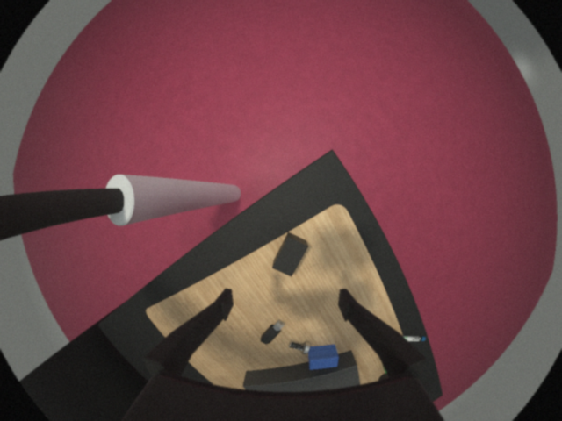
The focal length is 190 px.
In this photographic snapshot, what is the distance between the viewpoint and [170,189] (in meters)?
0.370

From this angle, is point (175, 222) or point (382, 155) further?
point (175, 222)

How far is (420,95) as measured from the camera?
896 millimetres

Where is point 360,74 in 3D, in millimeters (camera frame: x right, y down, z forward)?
(481, -826, 906)

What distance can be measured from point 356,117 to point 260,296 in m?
1.030

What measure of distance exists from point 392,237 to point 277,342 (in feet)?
3.184

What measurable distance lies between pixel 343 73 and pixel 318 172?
3.462ft

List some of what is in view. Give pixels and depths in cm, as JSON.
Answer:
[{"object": "plug", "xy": [271, 332], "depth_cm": 26.7}, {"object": "bolt", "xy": [300, 346], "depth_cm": 27.0}, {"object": "box", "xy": [305, 376], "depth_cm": 25.3}, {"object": "block", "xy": [290, 254], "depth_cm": 23.6}, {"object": "pen", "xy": [414, 338], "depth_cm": 26.9}]

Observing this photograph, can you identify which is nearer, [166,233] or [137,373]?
[137,373]

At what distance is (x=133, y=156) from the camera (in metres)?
1.003

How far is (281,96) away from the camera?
3.092 ft

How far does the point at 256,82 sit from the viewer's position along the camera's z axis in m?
0.937

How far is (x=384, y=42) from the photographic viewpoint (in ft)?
2.832

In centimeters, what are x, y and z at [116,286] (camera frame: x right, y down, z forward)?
(-135.9, 62.7, 111.2)

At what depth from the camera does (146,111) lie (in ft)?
3.186

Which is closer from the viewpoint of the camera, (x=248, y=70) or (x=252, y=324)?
(x=252, y=324)

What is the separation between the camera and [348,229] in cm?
26.2

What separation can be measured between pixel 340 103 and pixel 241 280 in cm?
103.4
